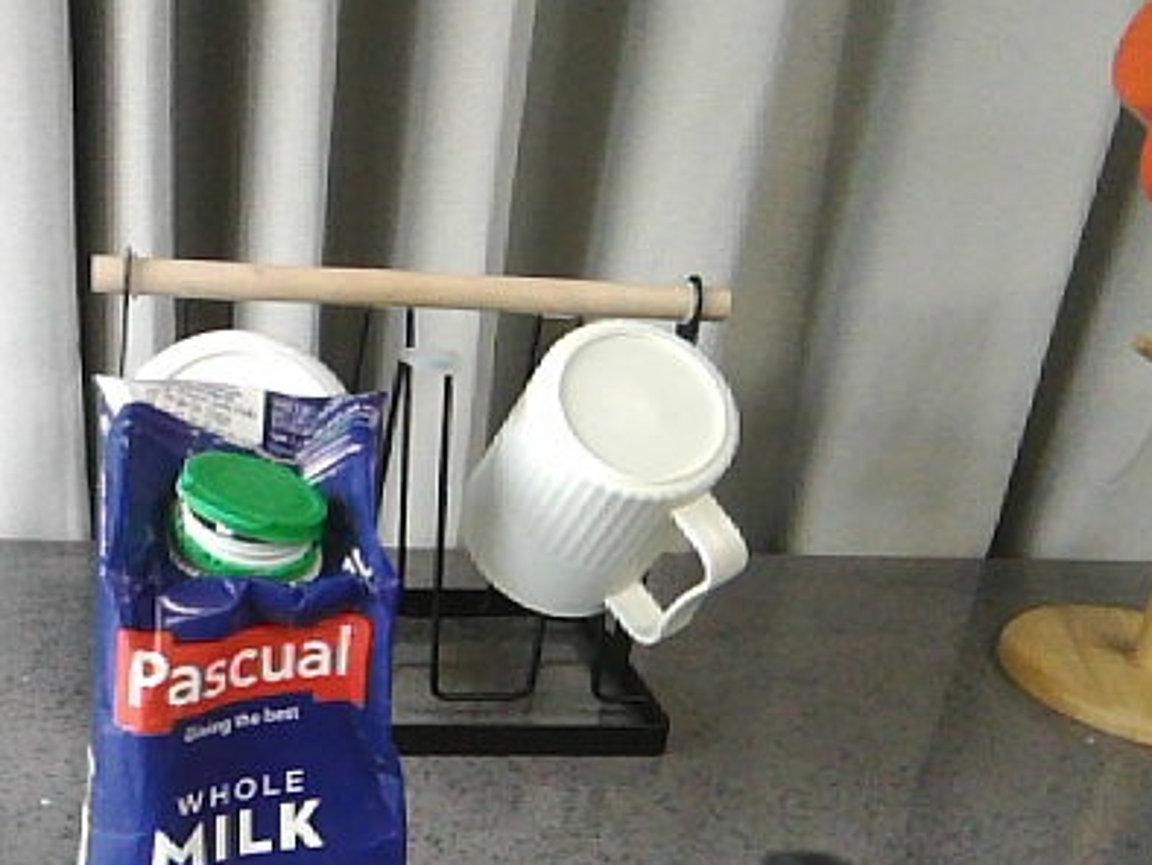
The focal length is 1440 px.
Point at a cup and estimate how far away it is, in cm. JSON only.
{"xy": [606, 463], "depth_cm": 49.6}
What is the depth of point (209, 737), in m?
0.281
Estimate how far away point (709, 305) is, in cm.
55.7
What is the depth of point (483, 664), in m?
0.632
